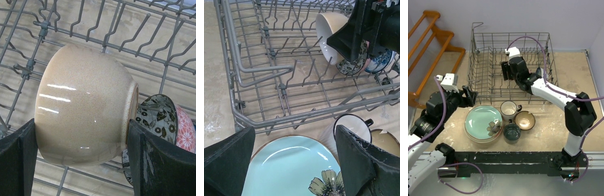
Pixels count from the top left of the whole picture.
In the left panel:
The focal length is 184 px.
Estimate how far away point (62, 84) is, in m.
0.13
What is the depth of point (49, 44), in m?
0.34
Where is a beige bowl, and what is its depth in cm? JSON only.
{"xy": [83, 105], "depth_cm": 12.5}
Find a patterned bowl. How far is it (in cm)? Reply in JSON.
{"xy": [164, 118], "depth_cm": 26.1}
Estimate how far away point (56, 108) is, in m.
0.12
